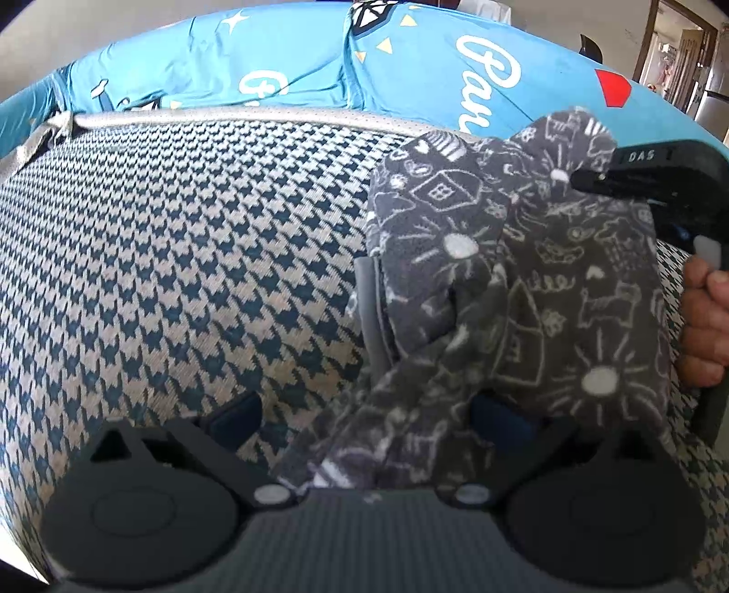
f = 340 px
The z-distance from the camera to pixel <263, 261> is 9 inches.
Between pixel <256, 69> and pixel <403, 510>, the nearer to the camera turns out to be pixel <403, 510>.
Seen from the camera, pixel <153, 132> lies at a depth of 14 inches.
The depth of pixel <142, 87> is 15 inches.
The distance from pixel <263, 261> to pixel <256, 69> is 14 inches.
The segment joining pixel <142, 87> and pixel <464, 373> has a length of 25 inches.
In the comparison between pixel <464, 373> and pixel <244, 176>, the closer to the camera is pixel <464, 373>.
